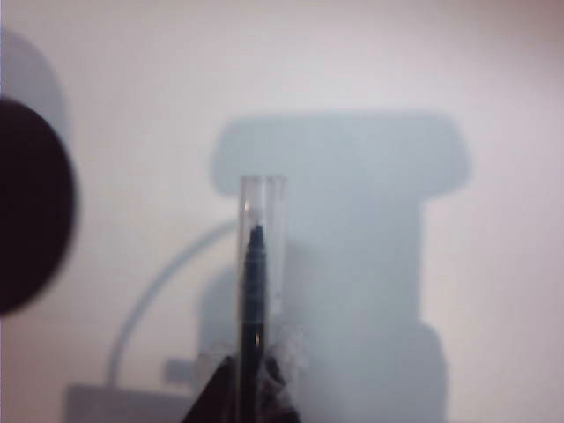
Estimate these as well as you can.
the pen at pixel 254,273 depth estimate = 104 mm
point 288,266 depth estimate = 132 mm
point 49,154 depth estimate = 147 mm
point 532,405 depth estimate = 117 mm
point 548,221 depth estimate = 118 mm
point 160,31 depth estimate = 143 mm
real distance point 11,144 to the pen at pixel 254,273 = 108 mm
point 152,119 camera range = 143 mm
